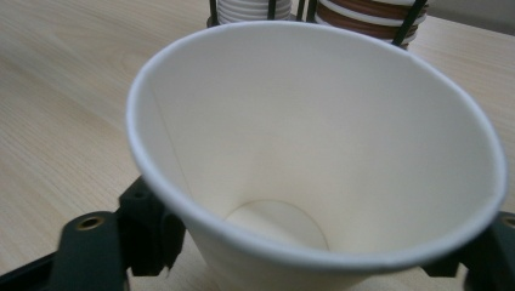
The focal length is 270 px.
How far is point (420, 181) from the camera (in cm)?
6.5
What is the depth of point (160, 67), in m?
0.06
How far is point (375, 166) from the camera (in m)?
0.08
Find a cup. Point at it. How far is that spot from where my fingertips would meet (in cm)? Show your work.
Where the fingertips would meet: at (278, 160), depth ≈ 11.2 cm
Cup: at (316, 158), depth ≈ 9.9 cm
Forward = object depth - fingertip depth = 9.9 - 11.2 = -1.3 cm
Right of the fingertips ≈ 1.3 cm
Down from the fingertips ≈ -0.2 cm
Total distance = sqrt(forward^2 + right^2 + down^2) = sqrt((-1.3)^2 + 1.3^2 + (-0.2)^2) = 1.8 cm
